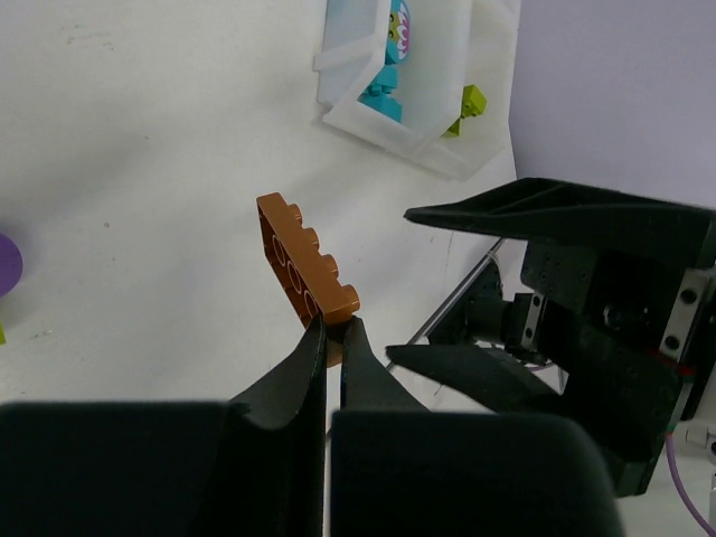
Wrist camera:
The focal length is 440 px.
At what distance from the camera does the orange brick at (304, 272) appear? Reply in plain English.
148 mm.
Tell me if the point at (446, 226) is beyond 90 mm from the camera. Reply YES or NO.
YES
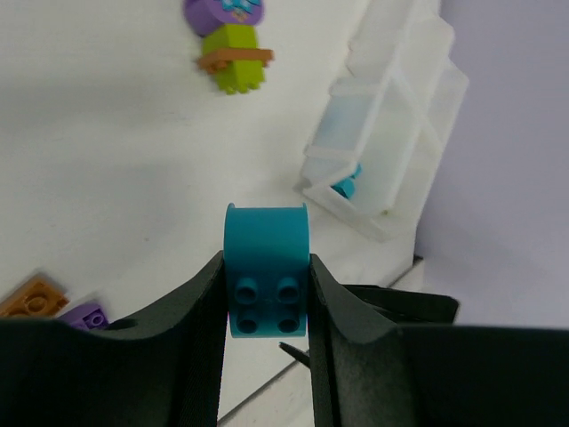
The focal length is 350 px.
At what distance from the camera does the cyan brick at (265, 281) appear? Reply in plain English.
124 mm.
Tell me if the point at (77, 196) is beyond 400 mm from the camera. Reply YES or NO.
NO
